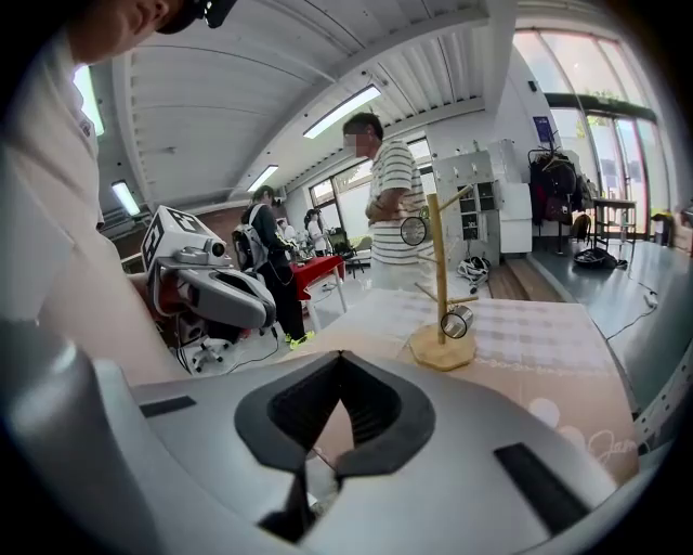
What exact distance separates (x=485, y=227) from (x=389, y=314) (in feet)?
8.261

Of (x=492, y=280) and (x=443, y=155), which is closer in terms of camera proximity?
(x=492, y=280)

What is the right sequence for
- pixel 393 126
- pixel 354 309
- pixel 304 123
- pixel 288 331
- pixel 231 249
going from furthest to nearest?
pixel 231 249, pixel 393 126, pixel 304 123, pixel 288 331, pixel 354 309

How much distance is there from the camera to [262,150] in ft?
7.329

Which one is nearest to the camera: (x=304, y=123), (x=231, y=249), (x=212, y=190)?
(x=304, y=123)

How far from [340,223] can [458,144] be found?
3.352m

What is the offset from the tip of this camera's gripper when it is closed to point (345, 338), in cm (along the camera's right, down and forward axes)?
(1.0, 14.9, 36.7)

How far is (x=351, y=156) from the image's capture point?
3.418 m

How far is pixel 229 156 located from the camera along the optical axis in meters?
2.217

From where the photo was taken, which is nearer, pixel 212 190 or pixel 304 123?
pixel 304 123

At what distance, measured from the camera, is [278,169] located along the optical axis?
358.9 centimetres

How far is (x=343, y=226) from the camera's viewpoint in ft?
14.803

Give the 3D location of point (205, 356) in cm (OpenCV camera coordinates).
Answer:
(-175.8, 106.1, 155.3)

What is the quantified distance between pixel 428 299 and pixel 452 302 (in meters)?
0.290

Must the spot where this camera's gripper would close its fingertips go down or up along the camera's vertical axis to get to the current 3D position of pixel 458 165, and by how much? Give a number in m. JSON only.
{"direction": "up", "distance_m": 1.728}

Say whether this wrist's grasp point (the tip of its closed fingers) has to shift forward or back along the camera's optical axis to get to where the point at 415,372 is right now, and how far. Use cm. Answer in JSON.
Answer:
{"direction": "back", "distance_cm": 3.3}

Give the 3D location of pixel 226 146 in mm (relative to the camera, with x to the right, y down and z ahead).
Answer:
(-1932, -2047, 1936)

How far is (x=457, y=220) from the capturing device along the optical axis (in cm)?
230.3

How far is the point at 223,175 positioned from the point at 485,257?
5.249 metres

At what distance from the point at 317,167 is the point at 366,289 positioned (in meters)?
3.558

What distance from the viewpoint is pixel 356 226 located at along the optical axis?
4.258 meters

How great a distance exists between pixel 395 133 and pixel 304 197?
3.139 metres

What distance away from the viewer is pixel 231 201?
383.3 cm

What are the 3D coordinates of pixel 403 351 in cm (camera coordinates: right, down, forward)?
(14.4, 19.7, 36.7)

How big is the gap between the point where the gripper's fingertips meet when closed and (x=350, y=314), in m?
0.514

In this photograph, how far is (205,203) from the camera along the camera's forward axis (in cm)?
336.9

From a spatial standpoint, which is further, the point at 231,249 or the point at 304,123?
the point at 231,249
